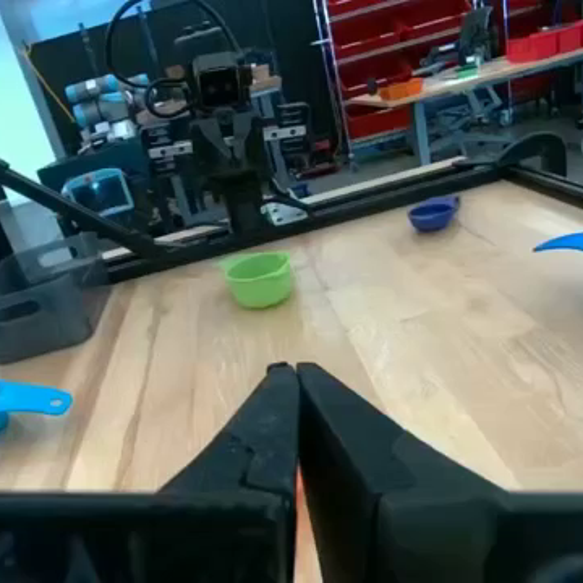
the bowl @ x=264, y=292, width
In cm, please.

5.9 centimetres

Camera distance of the bowl @ x=264, y=292 (cm)?

48.7 centimetres

